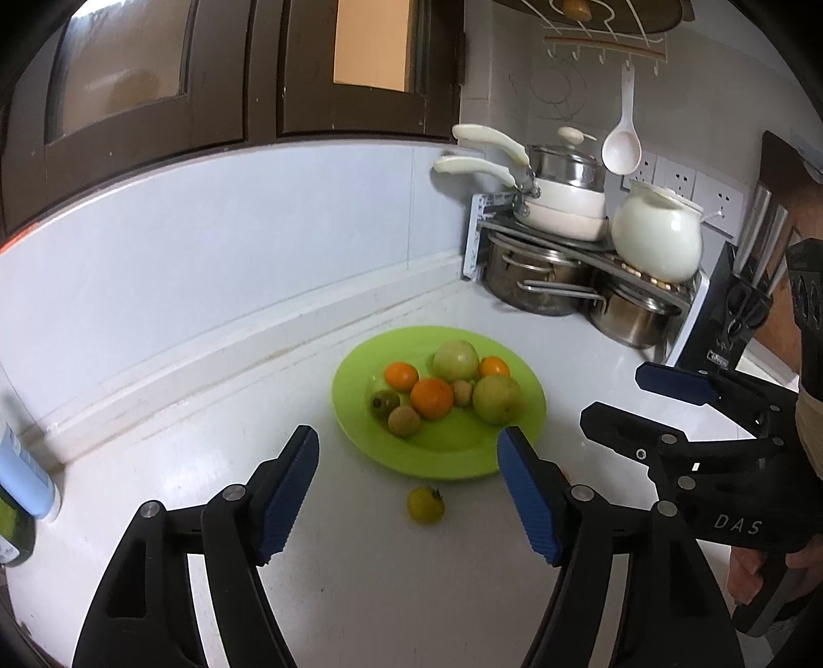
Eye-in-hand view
**Question:** From the camera's view, to reach the green plate at column 455, row 446, which way must the white jar travel horizontally?
**Answer:** left

**Question:** Is the orange at column 432, row 395 narrow enough to fit between gripper fingers opened all the way to 66 millimetres? Yes or no?
**Answer:** yes

**Question:** Compared to the orange at column 432, row 395, is the white jar down or up on screen?
**Answer:** up

**Question:** Answer right or left: where is the orange at column 432, row 395 relative to the white jar in the photo?
**Answer:** left

**Question:** In the image, should the green plate at column 455, row 446 move up or down to reach the white jar?
**Answer:** up

